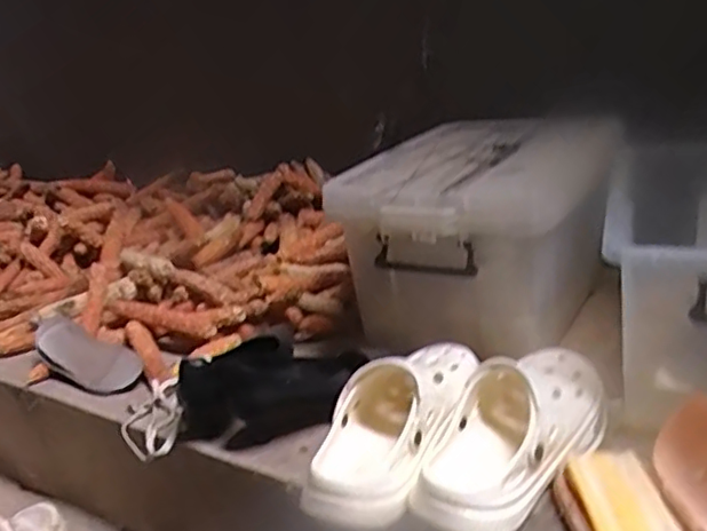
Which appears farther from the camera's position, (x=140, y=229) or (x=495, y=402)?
(x=140, y=229)

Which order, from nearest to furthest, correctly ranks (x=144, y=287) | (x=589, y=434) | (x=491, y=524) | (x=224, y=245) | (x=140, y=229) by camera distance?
(x=491, y=524) < (x=589, y=434) < (x=144, y=287) < (x=224, y=245) < (x=140, y=229)

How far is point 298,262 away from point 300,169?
0.303 m

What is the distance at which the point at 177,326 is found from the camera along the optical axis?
986 millimetres

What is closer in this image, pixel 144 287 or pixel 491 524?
pixel 491 524

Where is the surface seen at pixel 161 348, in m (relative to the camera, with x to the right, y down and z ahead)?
(-0.288, 0.125, 1.019)

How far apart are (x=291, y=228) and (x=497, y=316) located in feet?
1.732

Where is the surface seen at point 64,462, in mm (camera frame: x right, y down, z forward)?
(-409, 280, 961)

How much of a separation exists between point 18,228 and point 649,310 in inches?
47.56

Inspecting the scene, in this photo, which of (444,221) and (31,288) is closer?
(444,221)

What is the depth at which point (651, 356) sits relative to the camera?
0.703 meters

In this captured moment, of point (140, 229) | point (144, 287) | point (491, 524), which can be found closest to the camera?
point (491, 524)

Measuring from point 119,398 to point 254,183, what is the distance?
0.586m

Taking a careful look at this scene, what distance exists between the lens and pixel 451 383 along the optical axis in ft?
2.384

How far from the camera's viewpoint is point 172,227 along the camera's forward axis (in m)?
1.338

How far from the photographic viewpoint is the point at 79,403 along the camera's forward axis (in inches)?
35.95

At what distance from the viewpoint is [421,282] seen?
2.752 ft

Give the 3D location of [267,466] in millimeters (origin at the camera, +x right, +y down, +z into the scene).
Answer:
(-92, 214, 724)

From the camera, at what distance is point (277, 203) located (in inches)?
50.94

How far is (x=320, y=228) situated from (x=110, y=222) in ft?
1.452

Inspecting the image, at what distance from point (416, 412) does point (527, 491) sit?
0.404ft

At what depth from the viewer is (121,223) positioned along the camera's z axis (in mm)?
1337

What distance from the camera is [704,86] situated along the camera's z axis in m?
0.886
